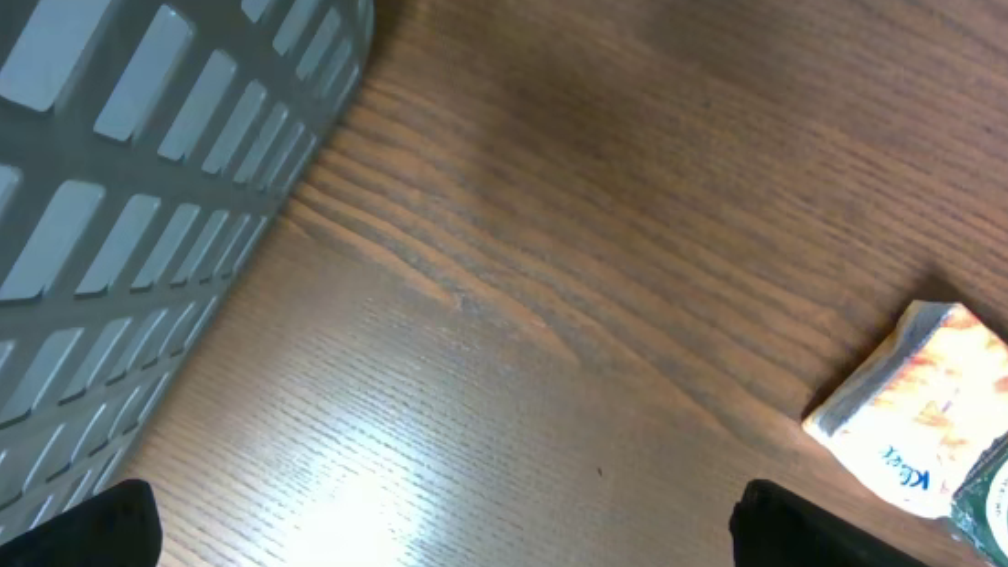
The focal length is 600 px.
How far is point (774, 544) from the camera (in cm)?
8.0
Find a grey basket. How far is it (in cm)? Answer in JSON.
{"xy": [96, 112], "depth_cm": 11.5}
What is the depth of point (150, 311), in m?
0.205
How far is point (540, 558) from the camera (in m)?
0.274
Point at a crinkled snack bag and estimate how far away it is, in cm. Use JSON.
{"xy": [924, 406], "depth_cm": 23.3}
